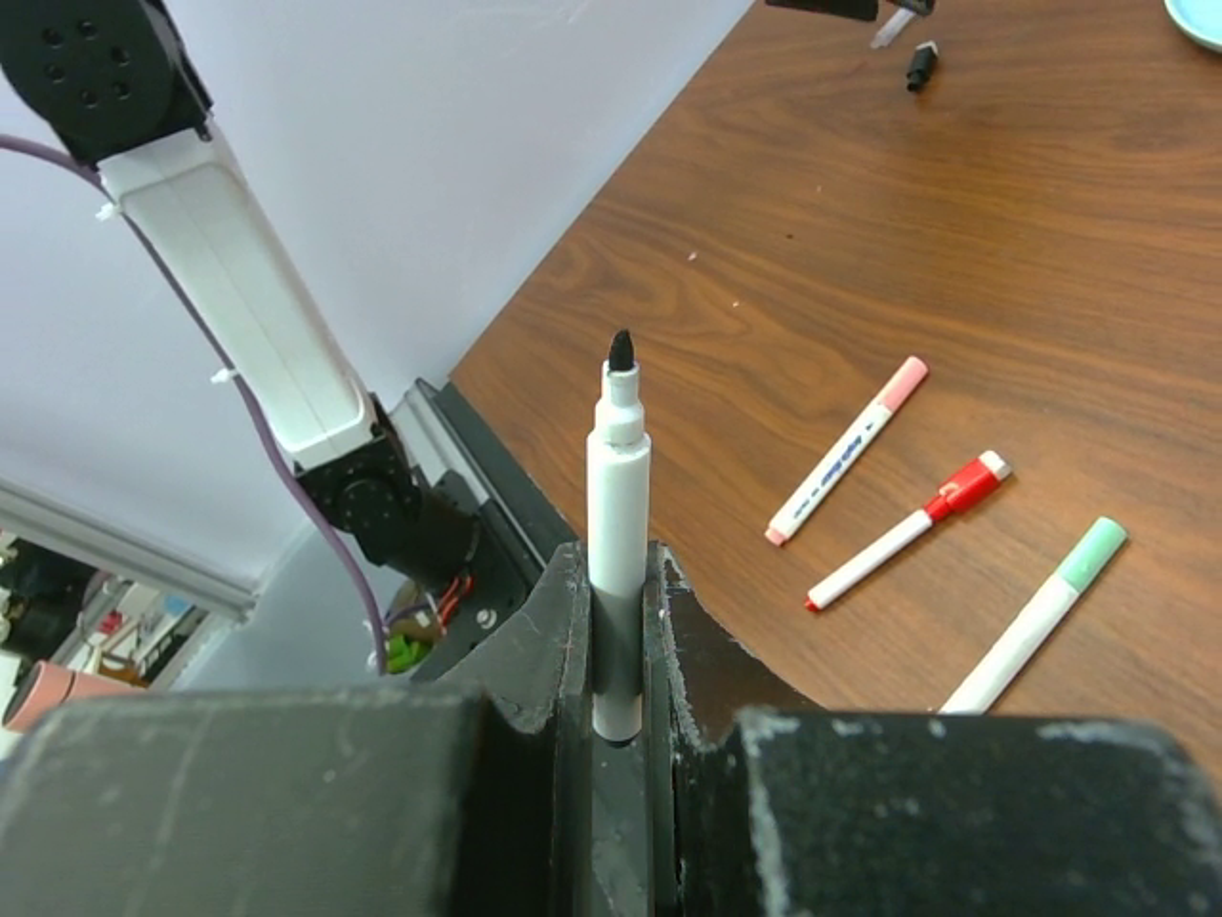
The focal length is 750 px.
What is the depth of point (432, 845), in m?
0.031
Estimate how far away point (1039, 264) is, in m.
0.384
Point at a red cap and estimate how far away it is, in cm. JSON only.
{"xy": [978, 478], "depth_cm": 33.5}
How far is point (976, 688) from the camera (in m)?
0.297
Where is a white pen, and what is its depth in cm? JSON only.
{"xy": [617, 447], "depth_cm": 10.7}
